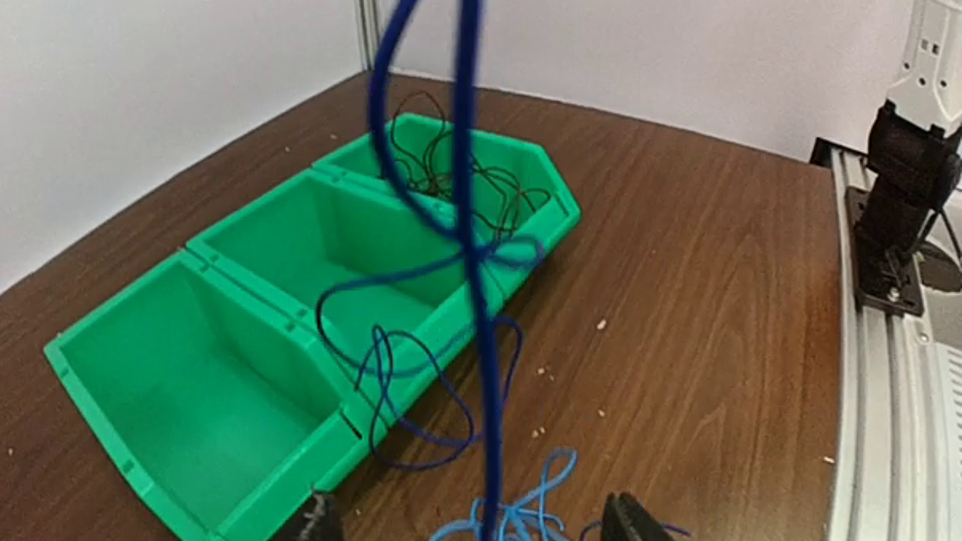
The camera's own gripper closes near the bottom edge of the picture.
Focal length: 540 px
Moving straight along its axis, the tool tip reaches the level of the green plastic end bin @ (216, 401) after 184 mm.
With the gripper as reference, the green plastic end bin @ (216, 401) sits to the left.
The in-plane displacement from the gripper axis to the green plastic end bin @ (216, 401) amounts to 168 mm left and 141 mm down.
